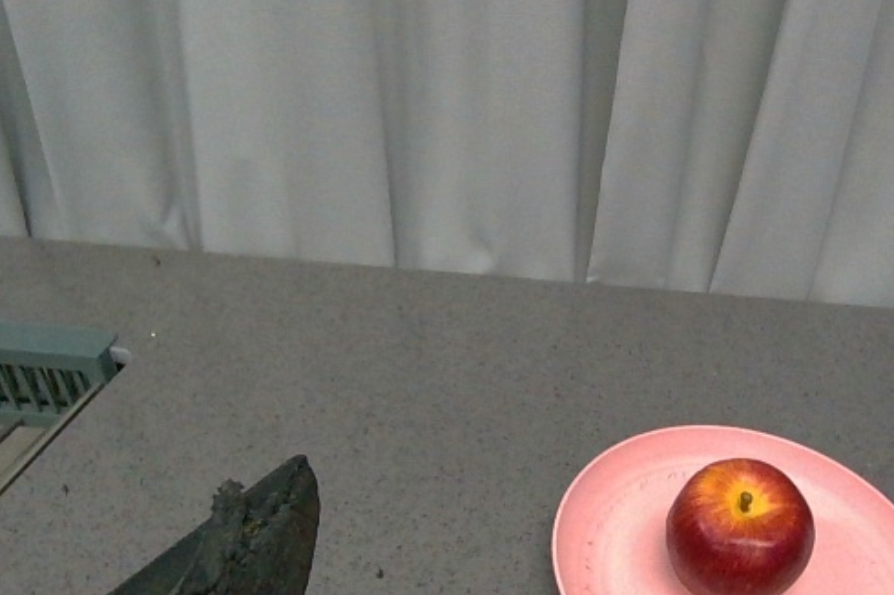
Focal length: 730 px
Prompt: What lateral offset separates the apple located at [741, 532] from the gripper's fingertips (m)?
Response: 0.092 m to the right

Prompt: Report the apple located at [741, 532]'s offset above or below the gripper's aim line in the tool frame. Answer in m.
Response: 0.207 m down

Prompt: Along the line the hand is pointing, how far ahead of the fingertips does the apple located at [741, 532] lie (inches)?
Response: 8.0 in

